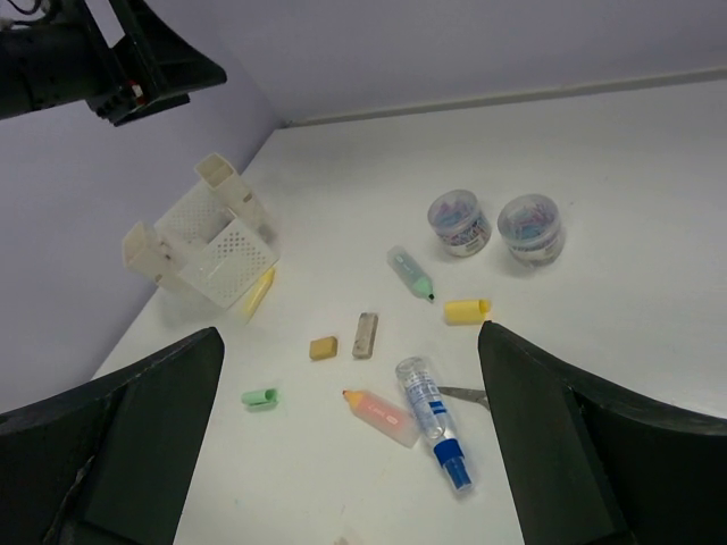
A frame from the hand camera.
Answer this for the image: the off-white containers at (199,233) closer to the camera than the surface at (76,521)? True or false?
false
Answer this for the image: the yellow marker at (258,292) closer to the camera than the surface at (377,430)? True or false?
false
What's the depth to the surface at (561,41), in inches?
Around 22.8 in.
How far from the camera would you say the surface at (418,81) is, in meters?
Somewhere near 0.749 m.
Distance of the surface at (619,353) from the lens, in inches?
Somewhere near 14.8 in.
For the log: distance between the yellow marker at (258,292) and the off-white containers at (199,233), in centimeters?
That's roughly 23.7 cm.
